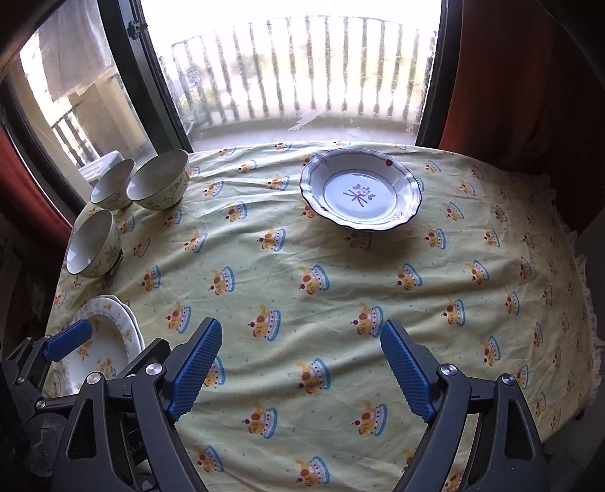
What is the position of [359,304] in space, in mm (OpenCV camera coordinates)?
(68, 52, 257)

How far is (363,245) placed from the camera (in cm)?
29.6

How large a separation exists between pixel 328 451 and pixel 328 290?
0.184 metres

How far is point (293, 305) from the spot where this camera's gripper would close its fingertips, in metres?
0.135

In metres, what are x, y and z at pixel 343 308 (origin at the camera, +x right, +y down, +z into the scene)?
(0.048, 0.055, 0.257)

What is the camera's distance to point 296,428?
0.195m

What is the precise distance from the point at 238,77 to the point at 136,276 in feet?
1.736

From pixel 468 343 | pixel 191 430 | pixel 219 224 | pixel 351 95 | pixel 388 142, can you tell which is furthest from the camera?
pixel 388 142

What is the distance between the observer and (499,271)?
25.0 centimetres

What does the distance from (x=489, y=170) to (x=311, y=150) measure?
398 mm

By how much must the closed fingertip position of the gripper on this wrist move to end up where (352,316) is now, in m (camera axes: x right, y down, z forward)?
(0.056, 0.027, 0.121)

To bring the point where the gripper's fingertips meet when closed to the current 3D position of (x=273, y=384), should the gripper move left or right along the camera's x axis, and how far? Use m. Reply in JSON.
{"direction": "left", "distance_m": 0.029}

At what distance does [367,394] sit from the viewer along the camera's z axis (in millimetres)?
207

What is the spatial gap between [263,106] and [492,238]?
614 millimetres

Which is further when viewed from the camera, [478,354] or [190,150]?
[190,150]

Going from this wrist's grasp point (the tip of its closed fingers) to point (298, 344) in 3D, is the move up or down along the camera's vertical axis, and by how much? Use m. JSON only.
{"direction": "down", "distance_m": 0.055}

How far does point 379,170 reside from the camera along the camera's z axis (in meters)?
0.345

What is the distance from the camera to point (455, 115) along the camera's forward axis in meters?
0.343

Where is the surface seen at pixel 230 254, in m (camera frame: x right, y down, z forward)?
(-0.095, -0.007, 0.304)

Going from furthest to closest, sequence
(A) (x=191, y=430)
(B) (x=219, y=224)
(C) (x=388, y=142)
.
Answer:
(C) (x=388, y=142) > (B) (x=219, y=224) > (A) (x=191, y=430)

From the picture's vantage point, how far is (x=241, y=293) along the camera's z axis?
0.276 metres

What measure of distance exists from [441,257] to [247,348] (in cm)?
27.3

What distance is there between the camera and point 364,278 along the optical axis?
0.271m

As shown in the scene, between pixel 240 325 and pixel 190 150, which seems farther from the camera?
pixel 190 150

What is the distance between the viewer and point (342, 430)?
190 millimetres

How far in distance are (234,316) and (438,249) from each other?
0.925 feet

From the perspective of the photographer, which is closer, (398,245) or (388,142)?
(398,245)
